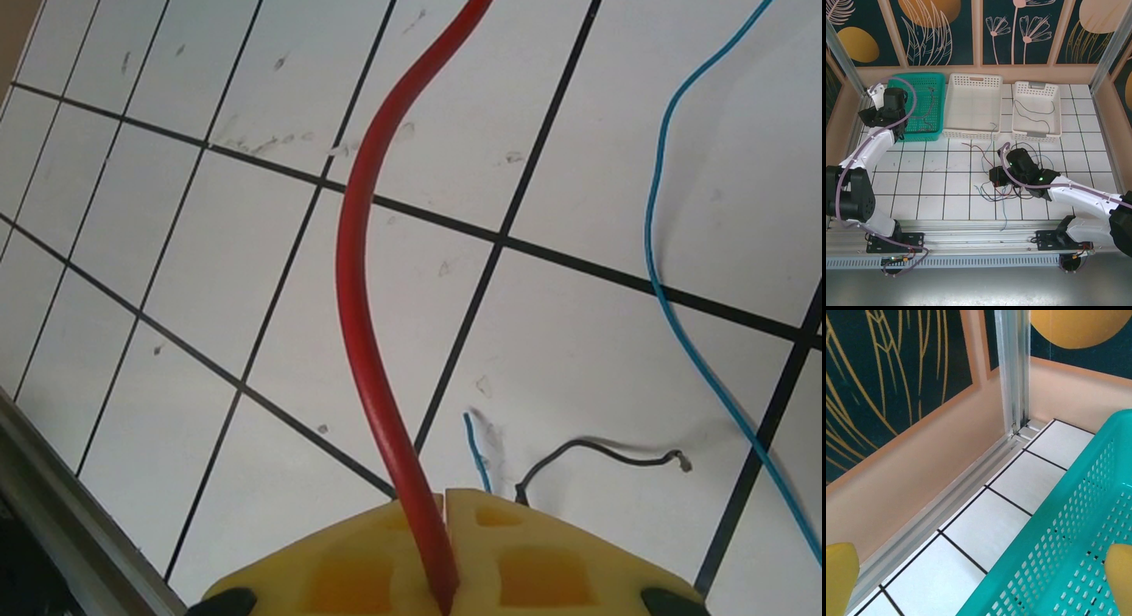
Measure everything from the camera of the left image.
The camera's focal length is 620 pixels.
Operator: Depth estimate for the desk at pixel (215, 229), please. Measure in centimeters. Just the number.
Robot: 32
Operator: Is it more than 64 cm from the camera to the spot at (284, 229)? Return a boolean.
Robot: false
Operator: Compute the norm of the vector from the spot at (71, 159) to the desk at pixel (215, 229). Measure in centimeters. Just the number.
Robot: 19
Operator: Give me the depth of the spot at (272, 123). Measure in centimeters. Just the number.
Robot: 31
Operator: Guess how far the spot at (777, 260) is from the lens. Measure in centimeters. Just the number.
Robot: 17
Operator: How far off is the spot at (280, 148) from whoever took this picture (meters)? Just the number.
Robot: 0.30
